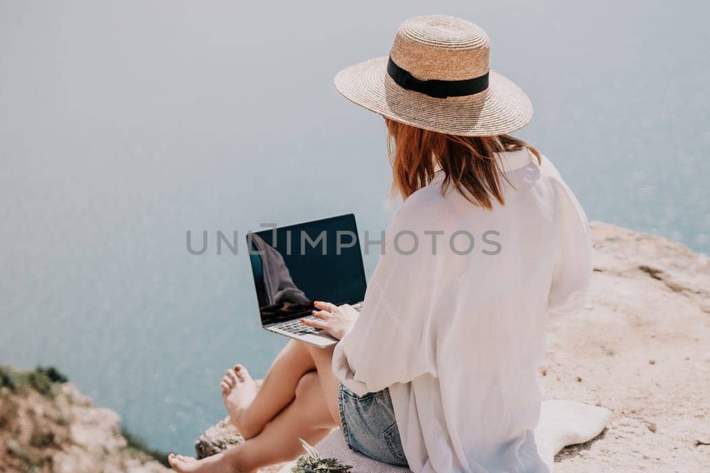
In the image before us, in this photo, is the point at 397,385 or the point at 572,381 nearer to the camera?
the point at 397,385

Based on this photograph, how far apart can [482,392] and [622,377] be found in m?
1.35

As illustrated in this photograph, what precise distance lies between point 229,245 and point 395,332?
1.57 m

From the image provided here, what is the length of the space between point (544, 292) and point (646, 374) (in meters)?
1.34

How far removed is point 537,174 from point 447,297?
40 centimetres

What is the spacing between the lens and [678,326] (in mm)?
3463

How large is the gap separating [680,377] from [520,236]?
155 cm

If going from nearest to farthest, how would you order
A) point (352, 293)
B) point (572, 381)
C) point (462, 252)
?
1. point (462, 252)
2. point (352, 293)
3. point (572, 381)

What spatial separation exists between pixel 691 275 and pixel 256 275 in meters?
2.58

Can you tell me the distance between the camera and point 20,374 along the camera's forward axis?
9125 mm

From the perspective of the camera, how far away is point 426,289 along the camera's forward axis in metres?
1.78

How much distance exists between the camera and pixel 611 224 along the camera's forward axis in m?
4.57

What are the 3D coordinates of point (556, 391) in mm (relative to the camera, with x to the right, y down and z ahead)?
(791, 609, 3003)

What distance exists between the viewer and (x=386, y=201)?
2008 mm

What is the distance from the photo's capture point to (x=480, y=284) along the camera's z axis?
5.93 ft

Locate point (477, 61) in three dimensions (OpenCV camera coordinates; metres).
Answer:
(0.30, -0.43, 1.85)

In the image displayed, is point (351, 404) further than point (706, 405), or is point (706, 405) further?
point (706, 405)

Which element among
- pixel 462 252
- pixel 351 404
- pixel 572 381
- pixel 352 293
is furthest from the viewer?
pixel 572 381

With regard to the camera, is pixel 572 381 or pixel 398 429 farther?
pixel 572 381

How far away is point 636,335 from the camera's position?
339cm

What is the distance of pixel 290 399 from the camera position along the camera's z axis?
249 centimetres

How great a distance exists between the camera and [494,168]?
1.84 meters

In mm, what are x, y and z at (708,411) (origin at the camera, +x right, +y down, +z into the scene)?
(1295, 644, 2812)
